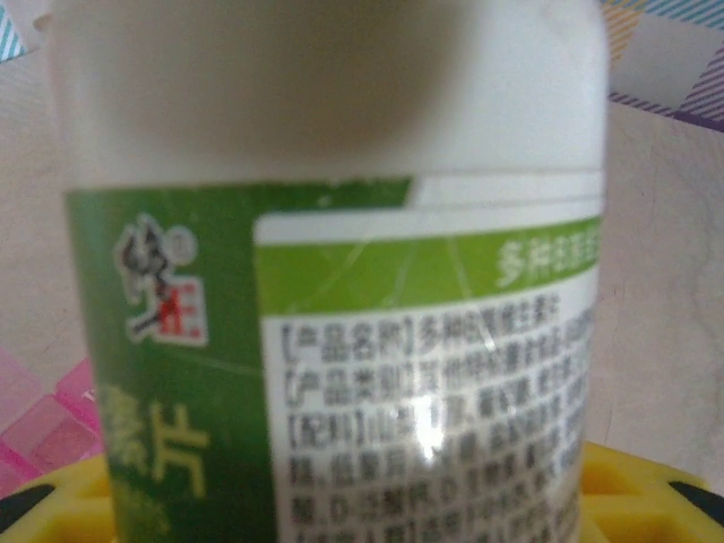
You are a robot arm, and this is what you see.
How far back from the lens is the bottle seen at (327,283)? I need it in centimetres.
4.3
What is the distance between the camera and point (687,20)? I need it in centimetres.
48.0
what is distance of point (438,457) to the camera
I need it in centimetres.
4.6
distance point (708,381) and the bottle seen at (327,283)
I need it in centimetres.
31.6
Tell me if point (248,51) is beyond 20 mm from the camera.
Yes.
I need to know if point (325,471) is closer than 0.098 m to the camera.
Yes.
